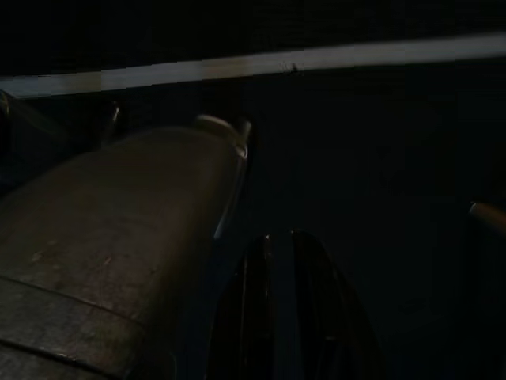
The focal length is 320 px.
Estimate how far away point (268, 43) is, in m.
0.549
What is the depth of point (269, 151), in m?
0.589
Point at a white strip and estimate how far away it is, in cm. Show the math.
Position in the image: (204, 69)
Edges: (252, 54), (254, 74)
Size in pixels = √((254 − 252)² + (74 − 54)²) = 20 px
True size ≈ 3.3 cm
Distance from the camera = focal length × true size / size in pixels = 320 × 3.3 / 20 = 52.8 cm
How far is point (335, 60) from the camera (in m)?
0.557
